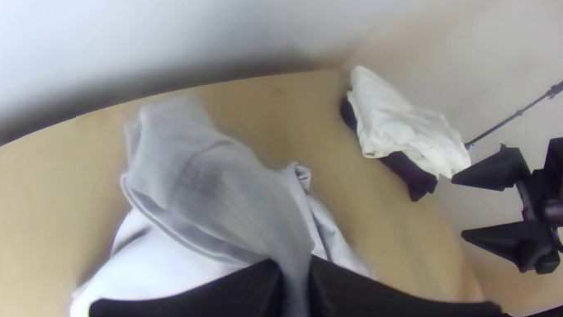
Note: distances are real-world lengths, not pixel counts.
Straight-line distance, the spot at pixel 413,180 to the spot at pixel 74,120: 617 mm.
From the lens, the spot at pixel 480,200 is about 1509 mm away.
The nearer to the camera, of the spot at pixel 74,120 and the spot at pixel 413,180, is the spot at pixel 74,120.
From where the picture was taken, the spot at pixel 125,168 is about 282 mm away.
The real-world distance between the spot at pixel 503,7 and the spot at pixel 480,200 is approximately 1254 mm.
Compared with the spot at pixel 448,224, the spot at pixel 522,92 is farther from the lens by 568 mm.
